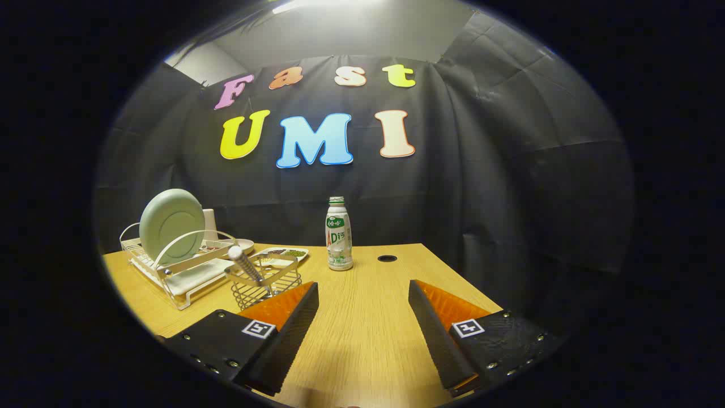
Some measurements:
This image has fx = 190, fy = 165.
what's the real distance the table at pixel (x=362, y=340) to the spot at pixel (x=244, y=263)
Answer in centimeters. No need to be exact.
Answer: 17 centimetres.
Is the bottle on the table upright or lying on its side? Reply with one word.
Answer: Upright
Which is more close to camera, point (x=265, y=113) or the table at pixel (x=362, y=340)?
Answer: The table at pixel (x=362, y=340).
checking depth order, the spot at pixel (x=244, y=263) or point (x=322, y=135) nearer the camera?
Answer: The spot at pixel (x=244, y=263).
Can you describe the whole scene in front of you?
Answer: A light wooden table stands before a dark curtain decorated with colourful cut-out letters. On the table are a rack holding a pale green round dish, a small wire basket and a bottle with a green cap. My two gripper fingers reach in from the bottom of the view.
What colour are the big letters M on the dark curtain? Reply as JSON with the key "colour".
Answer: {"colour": "blue"}
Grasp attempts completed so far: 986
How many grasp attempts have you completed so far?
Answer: 986 grasp attempts
